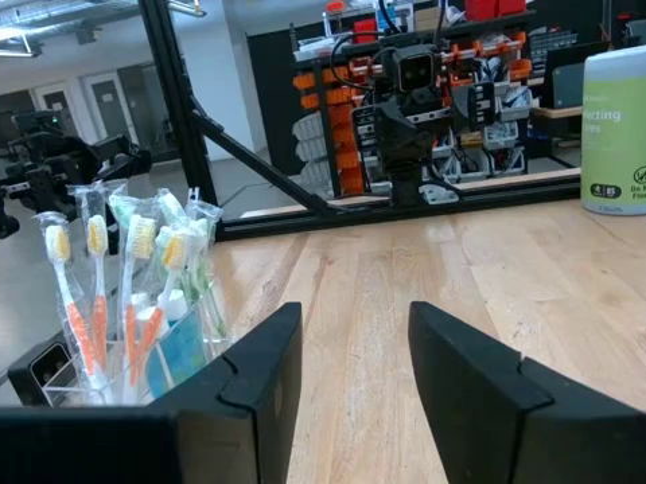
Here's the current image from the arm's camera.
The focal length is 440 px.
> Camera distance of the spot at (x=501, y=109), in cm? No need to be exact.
Roughly 198cm.
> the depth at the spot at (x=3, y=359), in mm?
Roughly 2164mm.
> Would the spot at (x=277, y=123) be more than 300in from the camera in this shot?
No.
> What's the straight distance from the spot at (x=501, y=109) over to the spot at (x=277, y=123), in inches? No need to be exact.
Roughly 78in.
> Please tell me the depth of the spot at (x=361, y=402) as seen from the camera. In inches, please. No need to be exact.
Roughly 14in.
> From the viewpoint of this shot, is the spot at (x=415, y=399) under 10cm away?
No.
